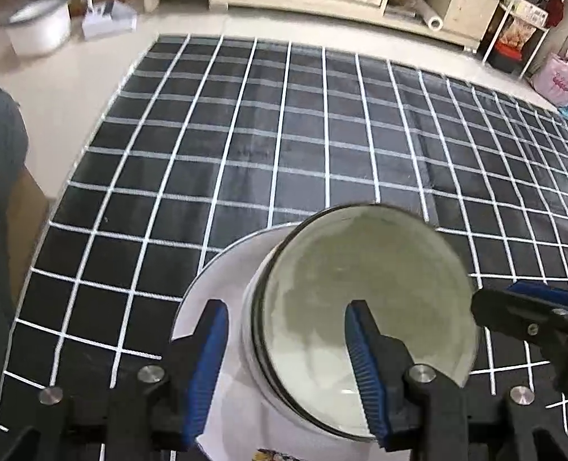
i need the depth for point (491, 146)
(A) 15.7in (B) 32.3in (C) 22.5in (D) 46.4in

(A) 15.7in

Find the distance between the plate near (223, 425) and the camera.
(A) 14.9in (B) 6.9in (C) 32.1in

(B) 6.9in

Estimate depth: the bench near (392, 132).
(A) 14.9in (B) 28.3in

(A) 14.9in

Need depth of point (128, 314) from the camera.
(A) 28.2in (B) 16.2in (C) 5.3in (D) 9.2in

(D) 9.2in

Depth estimate for point (453, 312), please.
(A) 3.8in (B) 5.7in

(B) 5.7in

